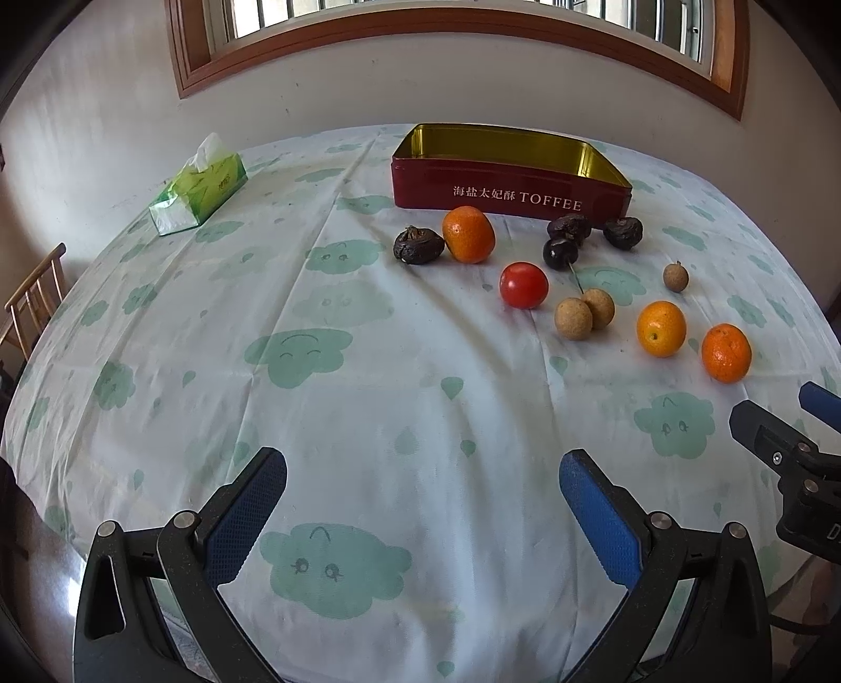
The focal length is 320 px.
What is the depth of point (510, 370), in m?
0.17
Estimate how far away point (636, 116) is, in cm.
49.3
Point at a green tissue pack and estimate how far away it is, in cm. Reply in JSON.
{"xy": [200, 187], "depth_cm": 30.0}
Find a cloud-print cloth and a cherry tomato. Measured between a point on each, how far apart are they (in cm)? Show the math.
Cloud-print cloth: at (316, 368), depth ≈ 17.9 cm
Cherry tomato: at (523, 285), depth ≈ 18.5 cm
Difference across the image ≈ 13.1 cm
Depth difference = 18.5 − 17.9 = 0.6 cm
Straight-line distance = √(difference across the image² + depth difference²) = √(13.1² + 0.6²) = 13.1 cm
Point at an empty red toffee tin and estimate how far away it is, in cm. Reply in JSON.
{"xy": [510, 192], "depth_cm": 26.0}
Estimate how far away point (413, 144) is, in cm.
34.9
